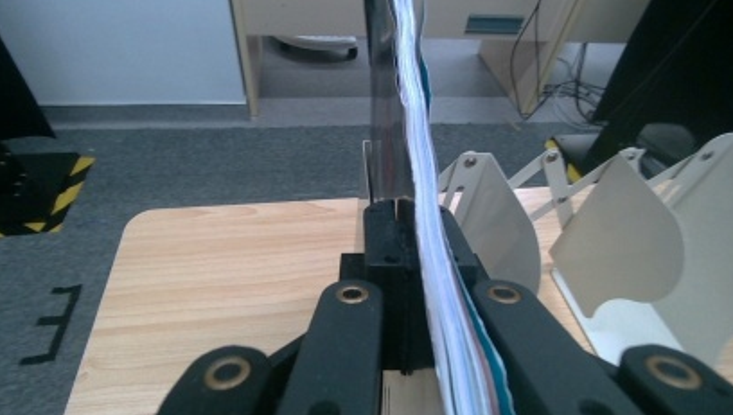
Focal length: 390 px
Work out how far point (259, 308) is from the camera's viewpoint. 35.0 cm
Compare the depth of point (354, 218) and point (105, 362). Which is farther? point (354, 218)
Could you estimate how far point (38, 370) is from the camera? 91.0 cm
What's the camera depth reading for point (405, 290)? 8.0 cm
Which one is deeper in the image, point (491, 85) or point (353, 216)? point (491, 85)
How far is point (353, 216) located from point (405, 290)? 35.5 cm
How far off is point (105, 362) from point (491, 85)? 194.8 cm
